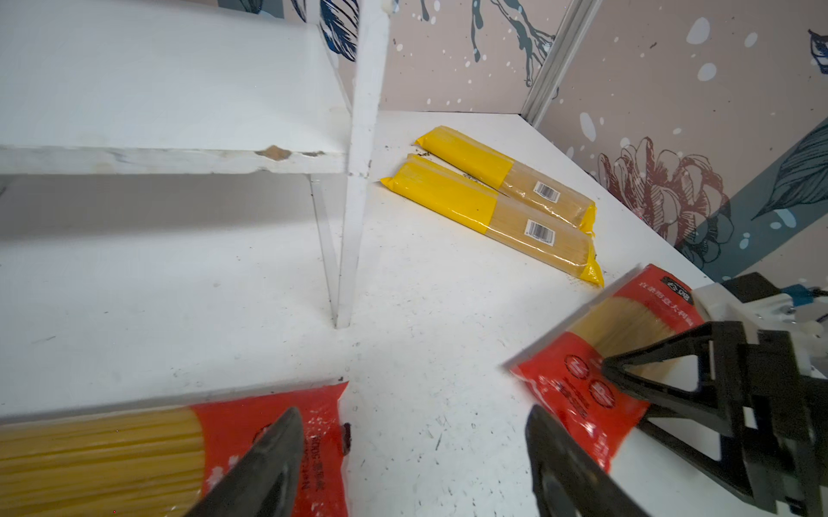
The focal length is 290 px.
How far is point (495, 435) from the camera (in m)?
0.232
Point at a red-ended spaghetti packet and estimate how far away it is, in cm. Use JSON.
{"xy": [651, 311], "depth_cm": 31.4}
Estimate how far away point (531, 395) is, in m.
0.260
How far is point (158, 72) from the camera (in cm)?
15.1
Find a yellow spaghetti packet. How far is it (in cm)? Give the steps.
Position in the image: (515, 180)
Endpoints: (426, 134), (594, 220)
Size in the image = √((594 - 426)² + (220 - 134)²) = 189 px
Actual size ≈ 28.6 cm
Distance from the camera = focal length · actual size / size in the image = 290 · 28.6 / 189 = 43.9 cm
